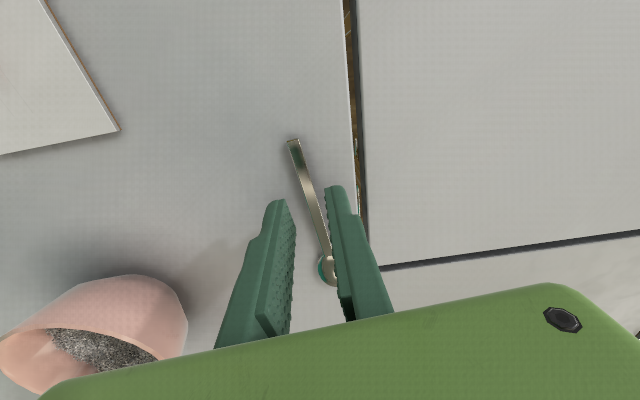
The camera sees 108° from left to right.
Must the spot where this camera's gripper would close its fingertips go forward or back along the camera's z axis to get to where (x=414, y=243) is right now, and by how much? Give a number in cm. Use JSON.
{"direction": "forward", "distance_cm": 3.7}

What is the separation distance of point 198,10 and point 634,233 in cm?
34.8

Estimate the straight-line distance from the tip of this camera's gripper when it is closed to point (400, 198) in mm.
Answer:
65

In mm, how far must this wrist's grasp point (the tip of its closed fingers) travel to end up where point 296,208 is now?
20

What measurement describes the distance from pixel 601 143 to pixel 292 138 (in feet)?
0.65

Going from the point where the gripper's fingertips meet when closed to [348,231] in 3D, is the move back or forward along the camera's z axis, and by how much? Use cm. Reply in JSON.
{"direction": "back", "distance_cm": 5.8}

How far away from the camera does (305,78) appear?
0.406 feet

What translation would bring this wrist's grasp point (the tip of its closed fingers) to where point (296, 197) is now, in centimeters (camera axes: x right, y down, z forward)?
(-0.9, 0.0, 1.2)

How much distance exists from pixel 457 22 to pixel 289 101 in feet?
0.30

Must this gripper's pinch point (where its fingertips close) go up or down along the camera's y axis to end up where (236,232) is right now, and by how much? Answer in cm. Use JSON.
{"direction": "down", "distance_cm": 2.5}

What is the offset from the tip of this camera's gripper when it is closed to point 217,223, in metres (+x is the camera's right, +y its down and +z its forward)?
(-0.065, 0.018, 0.019)

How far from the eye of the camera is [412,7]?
0.366ft

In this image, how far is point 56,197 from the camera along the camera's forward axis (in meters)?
0.15

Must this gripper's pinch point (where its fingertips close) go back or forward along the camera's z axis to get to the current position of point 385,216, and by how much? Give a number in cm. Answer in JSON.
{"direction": "forward", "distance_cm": 2.3}

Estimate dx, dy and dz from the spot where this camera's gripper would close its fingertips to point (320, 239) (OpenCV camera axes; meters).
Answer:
(0.007, 0.031, 0.025)

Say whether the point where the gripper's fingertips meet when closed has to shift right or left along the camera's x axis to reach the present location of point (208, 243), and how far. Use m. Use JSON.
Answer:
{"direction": "left", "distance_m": 0.076}

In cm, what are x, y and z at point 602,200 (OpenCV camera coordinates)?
(20.8, 0.0, 17.2)

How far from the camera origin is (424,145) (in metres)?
0.14

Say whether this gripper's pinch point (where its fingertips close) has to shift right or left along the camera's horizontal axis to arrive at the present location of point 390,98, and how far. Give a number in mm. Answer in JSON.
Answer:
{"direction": "right", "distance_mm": 46}

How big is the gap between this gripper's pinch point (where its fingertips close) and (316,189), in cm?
1.2
